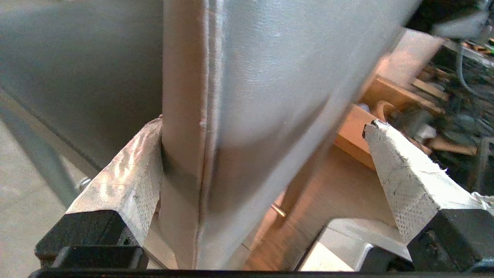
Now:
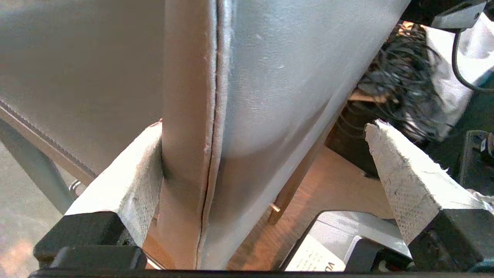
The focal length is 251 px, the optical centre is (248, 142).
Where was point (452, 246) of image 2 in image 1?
on the gripper
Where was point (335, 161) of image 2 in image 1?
hidden
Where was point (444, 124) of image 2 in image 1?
out of view
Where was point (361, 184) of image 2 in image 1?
hidden
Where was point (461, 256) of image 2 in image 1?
on the gripper
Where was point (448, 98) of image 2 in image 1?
out of view
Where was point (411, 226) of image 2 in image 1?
on the gripper
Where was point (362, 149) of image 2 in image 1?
hidden
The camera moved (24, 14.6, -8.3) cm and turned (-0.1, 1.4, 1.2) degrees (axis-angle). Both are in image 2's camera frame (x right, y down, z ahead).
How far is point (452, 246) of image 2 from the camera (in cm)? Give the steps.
In image 1: it moves with the camera, so can't triangulate
Depth by eye ~ 7.3 cm
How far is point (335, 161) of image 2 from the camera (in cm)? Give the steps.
In image 1: hidden, so can't triangulate
Depth by eye ~ 107.7 cm
